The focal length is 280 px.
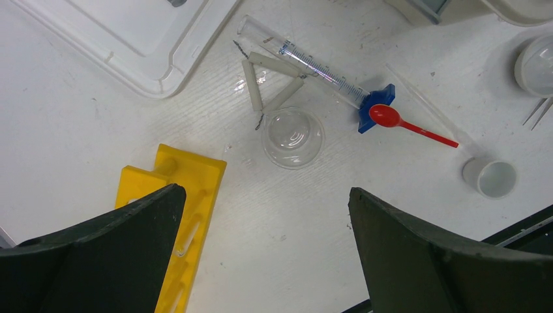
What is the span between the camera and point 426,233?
3.30 inches

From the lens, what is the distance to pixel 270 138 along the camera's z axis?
0.324 m

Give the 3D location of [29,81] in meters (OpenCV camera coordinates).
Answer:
(-0.269, -0.086, 0.305)

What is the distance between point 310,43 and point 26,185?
0.371m

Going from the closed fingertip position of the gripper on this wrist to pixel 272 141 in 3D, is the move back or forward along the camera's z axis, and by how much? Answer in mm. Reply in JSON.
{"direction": "forward", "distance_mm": 176}

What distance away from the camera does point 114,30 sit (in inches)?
11.50

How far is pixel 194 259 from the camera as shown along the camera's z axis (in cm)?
34.9

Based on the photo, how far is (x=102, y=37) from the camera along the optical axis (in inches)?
11.55

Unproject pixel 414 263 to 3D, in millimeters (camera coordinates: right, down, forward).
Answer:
(39, 29, 79)

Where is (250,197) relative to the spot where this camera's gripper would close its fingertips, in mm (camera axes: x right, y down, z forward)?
(-25, 28, 192)

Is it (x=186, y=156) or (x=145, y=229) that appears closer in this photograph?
(x=145, y=229)

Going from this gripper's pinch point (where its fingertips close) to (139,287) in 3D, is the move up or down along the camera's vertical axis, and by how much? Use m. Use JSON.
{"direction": "down", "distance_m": 0.030}

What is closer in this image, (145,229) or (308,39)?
(145,229)

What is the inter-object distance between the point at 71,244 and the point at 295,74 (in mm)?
271

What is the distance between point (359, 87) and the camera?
0.309 meters

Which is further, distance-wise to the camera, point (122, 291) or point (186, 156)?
point (186, 156)

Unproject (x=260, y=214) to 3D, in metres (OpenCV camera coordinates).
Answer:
(-0.018, 0.067, 0.347)

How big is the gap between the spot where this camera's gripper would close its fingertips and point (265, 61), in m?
0.194

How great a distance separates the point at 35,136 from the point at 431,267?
0.404m

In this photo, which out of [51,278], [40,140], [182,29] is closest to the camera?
[51,278]

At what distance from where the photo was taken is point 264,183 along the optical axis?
0.338 meters

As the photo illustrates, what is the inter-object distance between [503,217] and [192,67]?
1.367 ft

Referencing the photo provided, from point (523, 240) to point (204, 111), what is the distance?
1.433ft

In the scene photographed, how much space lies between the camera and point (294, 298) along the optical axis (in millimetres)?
376

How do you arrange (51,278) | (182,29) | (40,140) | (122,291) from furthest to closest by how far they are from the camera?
(40,140)
(182,29)
(122,291)
(51,278)

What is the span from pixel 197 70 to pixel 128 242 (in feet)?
0.815

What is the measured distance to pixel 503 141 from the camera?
1.080 ft
